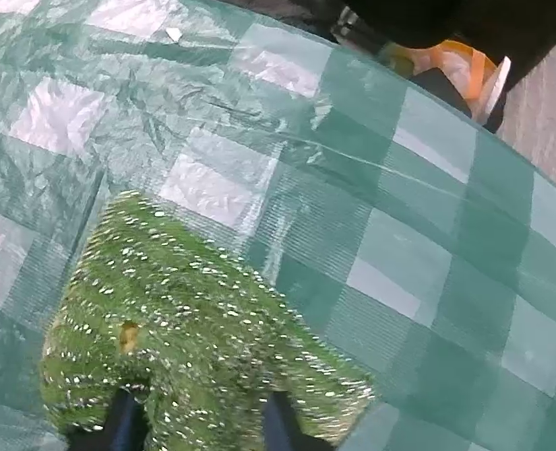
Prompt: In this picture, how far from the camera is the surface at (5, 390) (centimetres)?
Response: approximately 11.1 centimetres

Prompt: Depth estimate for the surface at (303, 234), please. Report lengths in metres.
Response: approximately 0.143 metres

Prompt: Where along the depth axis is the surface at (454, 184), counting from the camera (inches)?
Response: approximately 6.3 inches

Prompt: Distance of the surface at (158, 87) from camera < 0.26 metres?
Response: yes

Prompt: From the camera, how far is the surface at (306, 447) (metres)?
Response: approximately 0.087 metres

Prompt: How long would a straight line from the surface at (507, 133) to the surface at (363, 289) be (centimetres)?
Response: approximately 86.7 centimetres

